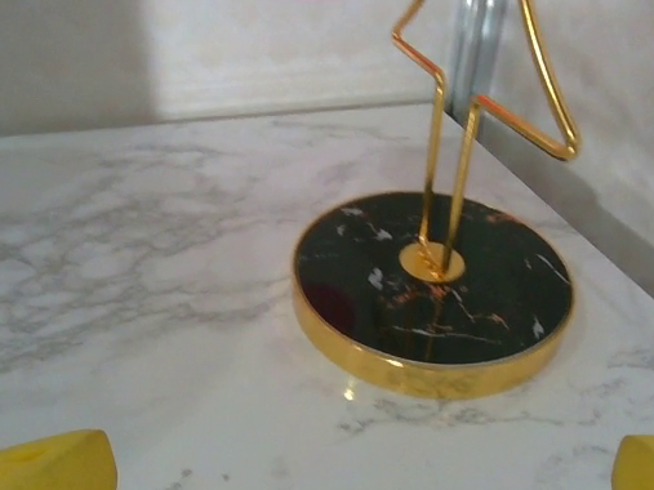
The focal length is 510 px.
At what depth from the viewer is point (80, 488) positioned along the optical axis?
85 mm

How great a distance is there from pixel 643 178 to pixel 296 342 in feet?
0.896

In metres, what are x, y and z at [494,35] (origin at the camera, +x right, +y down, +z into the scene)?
(0.163, -0.204, 0.489)

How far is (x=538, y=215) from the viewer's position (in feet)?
1.186

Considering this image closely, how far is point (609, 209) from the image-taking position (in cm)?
37.8

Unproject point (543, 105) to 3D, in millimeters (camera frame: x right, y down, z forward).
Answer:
(190, -123, 437)

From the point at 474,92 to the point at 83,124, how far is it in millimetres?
373

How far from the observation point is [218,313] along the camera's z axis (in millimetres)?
272

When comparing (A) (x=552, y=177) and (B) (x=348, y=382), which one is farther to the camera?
(A) (x=552, y=177)

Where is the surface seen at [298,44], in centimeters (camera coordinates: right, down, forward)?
(-2.5, -18.3, 47.3)

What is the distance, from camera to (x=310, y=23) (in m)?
0.465

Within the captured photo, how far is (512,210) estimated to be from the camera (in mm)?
366

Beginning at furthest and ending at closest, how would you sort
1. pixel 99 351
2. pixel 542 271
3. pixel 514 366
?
pixel 542 271
pixel 99 351
pixel 514 366

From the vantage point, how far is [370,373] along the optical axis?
0.233 metres

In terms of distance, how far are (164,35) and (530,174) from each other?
1.130 feet

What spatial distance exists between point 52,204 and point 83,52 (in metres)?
0.150

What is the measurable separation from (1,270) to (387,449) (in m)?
0.241

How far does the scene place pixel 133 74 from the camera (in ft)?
1.478

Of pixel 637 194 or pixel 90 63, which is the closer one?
pixel 637 194

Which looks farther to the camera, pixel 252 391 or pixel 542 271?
pixel 542 271

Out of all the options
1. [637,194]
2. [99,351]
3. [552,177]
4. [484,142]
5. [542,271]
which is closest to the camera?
[99,351]

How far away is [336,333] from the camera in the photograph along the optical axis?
236 millimetres

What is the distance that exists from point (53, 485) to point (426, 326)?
18.4cm
